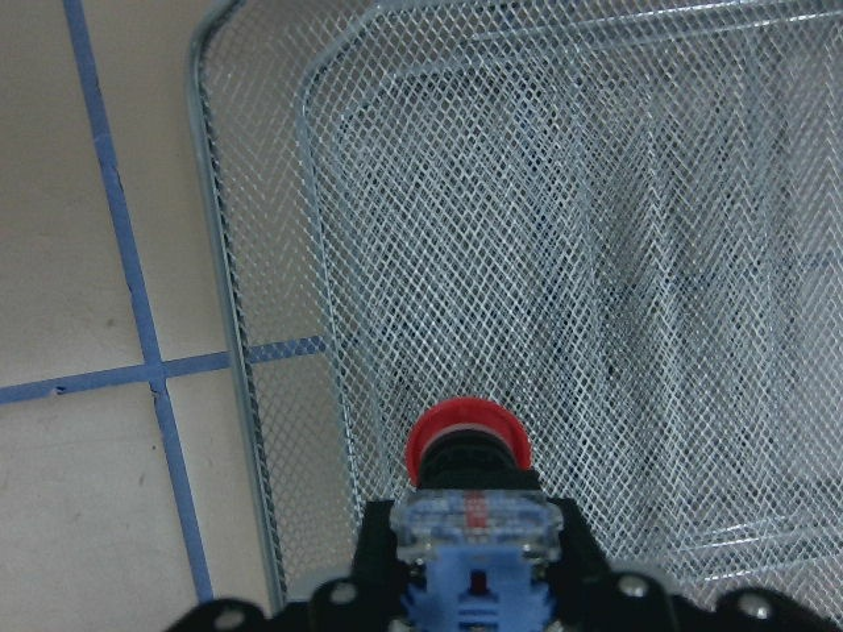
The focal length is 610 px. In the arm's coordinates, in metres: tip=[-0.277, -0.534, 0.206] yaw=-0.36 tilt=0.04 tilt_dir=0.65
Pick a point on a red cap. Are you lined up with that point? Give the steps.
Red cap: pixel (461, 414)
Spot straight below the gripper: (470, 540)
Offset right in the picture ≈ 0.001 m
Offset up in the picture ≈ 0.025 m
Picture right, in the arm's axes = (cos(yaw), sin(yaw)) = (cos(-0.36), sin(-0.36)) = (0.936, -0.352)
Picture up, in the arm's axes = (-sin(yaw), cos(yaw)) = (0.352, 0.936)
Move = offset right × picture right + offset up × picture up = 0.001 × (0.936, -0.352) + 0.025 × (0.352, 0.936) = (0.010, 0.023) m
Target = tip + move = (-0.277, -0.534) + (0.010, 0.023) = (-0.267, -0.511) m
Length of the move = √(0.010² + 0.023²) = 0.025 m
Lined up (within 0.02 m)? 0.025 ≥ 0.02, so no
